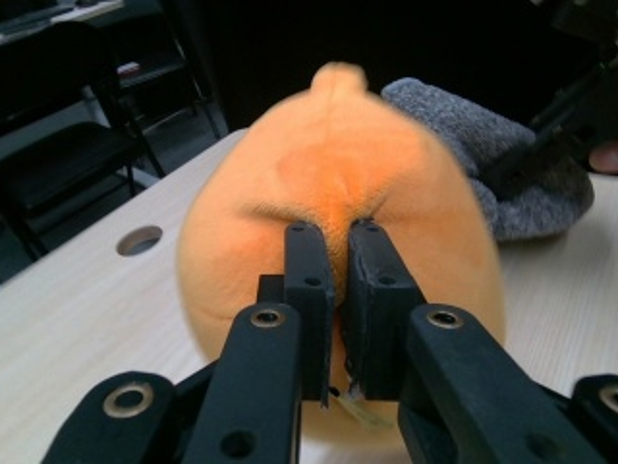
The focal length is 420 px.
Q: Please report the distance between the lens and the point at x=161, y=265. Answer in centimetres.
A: 39.1 centimetres.
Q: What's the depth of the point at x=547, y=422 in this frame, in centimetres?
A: 5.1 centimetres.
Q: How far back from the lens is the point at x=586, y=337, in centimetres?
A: 25.5 centimetres.
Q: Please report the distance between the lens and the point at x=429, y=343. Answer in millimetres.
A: 67 millimetres.
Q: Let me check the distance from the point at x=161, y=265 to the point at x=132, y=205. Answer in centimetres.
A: 14.2 centimetres.
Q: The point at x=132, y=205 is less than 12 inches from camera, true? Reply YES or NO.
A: NO.
